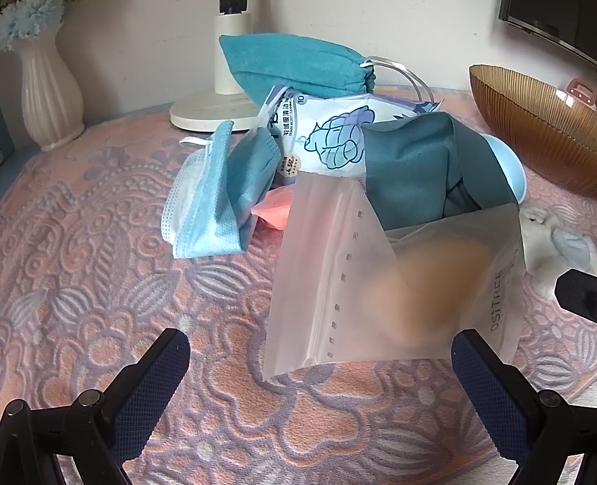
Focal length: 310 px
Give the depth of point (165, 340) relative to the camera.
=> Approximately 91 mm.
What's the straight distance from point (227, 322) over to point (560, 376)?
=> Approximately 189 mm.
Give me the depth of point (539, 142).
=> Approximately 206 mm.
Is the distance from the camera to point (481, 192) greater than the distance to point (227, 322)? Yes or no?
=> No.
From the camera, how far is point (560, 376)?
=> Approximately 118 mm.
